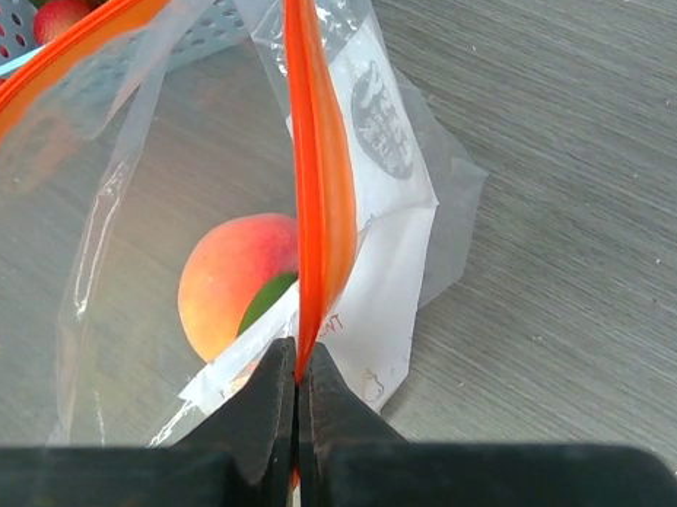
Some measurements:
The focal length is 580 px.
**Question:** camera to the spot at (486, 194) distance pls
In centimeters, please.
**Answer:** About 32.9 centimeters from the camera.

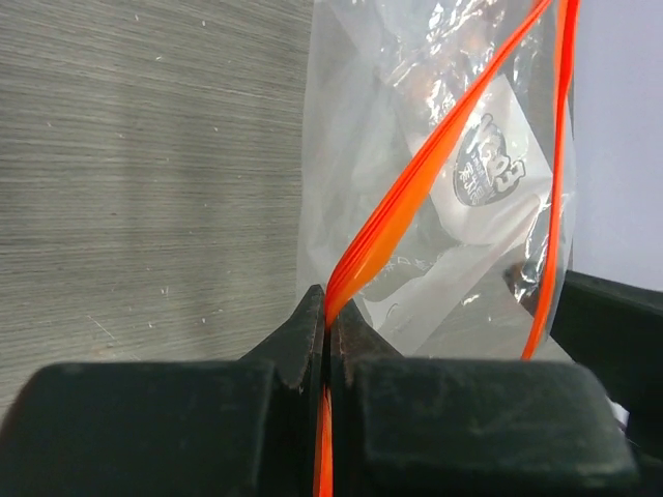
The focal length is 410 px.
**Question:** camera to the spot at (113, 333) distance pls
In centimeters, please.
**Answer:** About 24.3 centimeters from the camera.

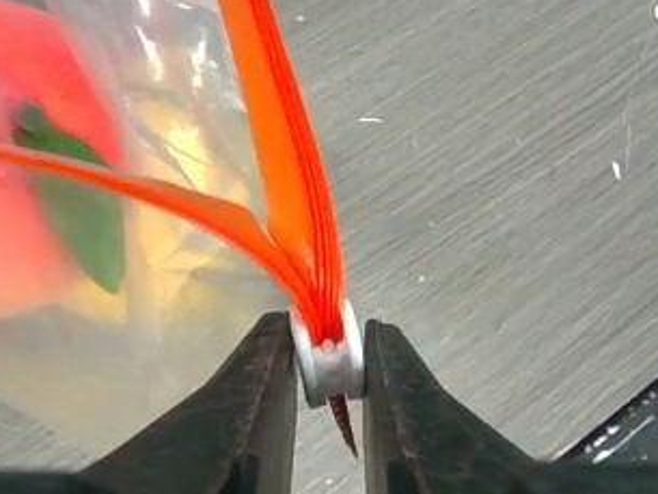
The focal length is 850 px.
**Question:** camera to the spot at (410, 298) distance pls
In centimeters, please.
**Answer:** About 36.3 centimeters from the camera.

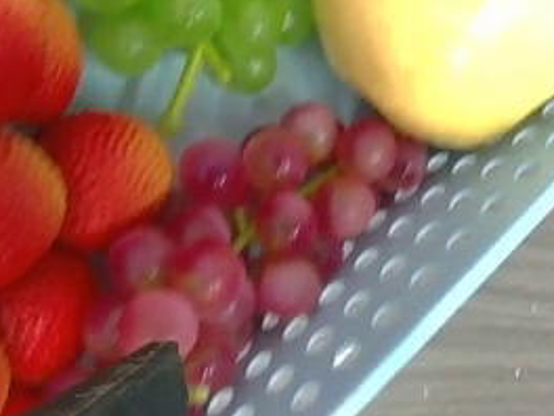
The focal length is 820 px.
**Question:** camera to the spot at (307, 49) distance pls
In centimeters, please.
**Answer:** About 27.4 centimeters from the camera.

